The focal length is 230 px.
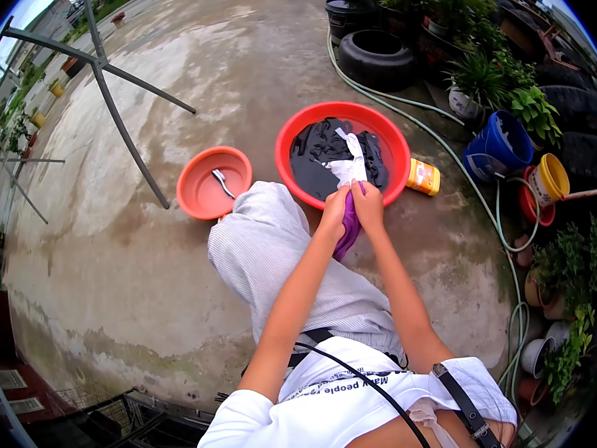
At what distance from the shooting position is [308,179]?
991mm

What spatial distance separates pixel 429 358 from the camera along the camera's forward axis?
0.269 m

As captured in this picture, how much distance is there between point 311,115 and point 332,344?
0.972 meters

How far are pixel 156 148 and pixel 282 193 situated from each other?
3.846 ft

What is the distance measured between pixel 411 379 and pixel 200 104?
1736mm

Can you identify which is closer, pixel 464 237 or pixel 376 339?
pixel 376 339

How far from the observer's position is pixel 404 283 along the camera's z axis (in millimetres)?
372

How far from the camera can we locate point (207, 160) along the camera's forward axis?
101.6cm

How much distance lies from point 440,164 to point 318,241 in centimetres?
104.0

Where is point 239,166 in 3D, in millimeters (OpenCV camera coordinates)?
(-285, -279, 1072)

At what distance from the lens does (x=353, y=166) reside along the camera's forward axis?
97.3 centimetres

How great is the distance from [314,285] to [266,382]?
0.182 metres

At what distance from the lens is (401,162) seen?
2.931 feet

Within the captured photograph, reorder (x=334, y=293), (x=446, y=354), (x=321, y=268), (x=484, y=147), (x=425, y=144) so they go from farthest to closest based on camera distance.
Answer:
(x=425, y=144) > (x=484, y=147) > (x=334, y=293) > (x=321, y=268) > (x=446, y=354)

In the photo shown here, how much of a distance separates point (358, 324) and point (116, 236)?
1.388m

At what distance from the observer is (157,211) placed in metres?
1.081

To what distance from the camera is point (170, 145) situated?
1225mm

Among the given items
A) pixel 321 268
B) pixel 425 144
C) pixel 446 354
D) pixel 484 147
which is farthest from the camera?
pixel 425 144

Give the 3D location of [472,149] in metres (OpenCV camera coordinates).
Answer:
(0.960, -0.403, 0.943)

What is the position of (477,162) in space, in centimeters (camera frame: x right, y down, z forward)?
(94.4, -31.9, 89.8)

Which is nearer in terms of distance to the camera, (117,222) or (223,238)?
(223,238)

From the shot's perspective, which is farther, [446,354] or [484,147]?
[484,147]

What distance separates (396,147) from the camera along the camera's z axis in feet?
3.011
